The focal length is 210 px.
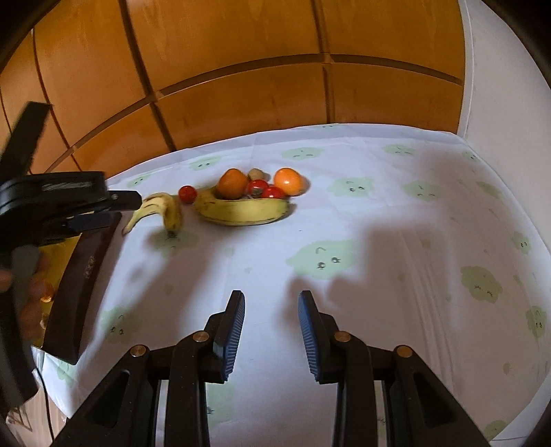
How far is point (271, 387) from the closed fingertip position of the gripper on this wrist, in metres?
0.07

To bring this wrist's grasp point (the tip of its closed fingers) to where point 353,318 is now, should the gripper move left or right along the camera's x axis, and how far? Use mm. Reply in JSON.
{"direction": "right", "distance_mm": 66}

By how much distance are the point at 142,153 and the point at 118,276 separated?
0.39m

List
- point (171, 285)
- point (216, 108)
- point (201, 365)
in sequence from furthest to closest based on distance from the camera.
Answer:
point (216, 108)
point (171, 285)
point (201, 365)

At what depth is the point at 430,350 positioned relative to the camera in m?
0.12

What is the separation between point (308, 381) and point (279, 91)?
1.550 feet

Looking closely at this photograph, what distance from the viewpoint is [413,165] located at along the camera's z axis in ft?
0.91

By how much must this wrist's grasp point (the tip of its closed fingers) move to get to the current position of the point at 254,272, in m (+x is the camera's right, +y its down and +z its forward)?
(-0.017, -0.005, 0.072)

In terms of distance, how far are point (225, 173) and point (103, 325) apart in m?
0.25

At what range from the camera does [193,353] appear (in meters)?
0.07

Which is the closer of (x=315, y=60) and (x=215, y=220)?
(x=215, y=220)

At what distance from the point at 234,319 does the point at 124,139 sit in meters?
0.58

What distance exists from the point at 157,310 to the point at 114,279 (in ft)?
0.32

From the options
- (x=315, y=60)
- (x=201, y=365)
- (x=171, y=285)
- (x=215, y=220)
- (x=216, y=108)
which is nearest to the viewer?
(x=201, y=365)

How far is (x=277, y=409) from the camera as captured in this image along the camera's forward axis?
0.12 m

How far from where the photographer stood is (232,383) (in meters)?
0.13

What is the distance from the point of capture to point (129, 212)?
314 mm

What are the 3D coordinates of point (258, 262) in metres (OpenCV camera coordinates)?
(-0.013, 0.022, 0.209)

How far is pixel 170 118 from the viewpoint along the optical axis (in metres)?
0.40

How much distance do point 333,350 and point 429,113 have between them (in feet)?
1.90

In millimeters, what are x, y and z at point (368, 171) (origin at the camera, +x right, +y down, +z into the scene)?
(144, -101, 277)

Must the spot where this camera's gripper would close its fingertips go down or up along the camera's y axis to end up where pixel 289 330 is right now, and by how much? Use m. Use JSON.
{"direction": "down", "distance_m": 0.037}

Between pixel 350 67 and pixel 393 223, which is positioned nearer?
pixel 393 223

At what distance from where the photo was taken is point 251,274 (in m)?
0.20

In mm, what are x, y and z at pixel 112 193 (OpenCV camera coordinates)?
(-132, -39, 138)

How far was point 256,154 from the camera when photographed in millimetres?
352
